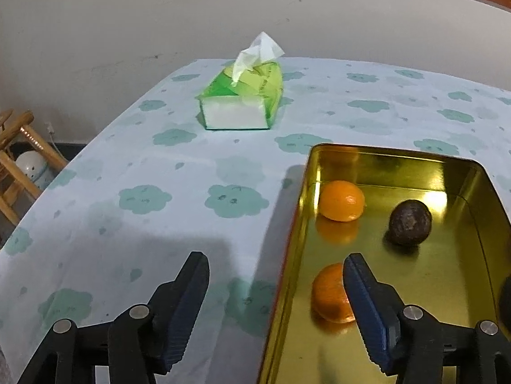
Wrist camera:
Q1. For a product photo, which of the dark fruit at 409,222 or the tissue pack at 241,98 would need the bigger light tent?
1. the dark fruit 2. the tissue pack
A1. 2

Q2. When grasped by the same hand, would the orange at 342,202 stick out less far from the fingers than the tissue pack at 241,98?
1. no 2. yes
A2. 2

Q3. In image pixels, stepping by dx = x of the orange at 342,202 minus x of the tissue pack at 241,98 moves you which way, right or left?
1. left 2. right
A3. 2

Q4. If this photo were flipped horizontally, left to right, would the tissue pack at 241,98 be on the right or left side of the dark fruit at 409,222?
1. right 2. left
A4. 1

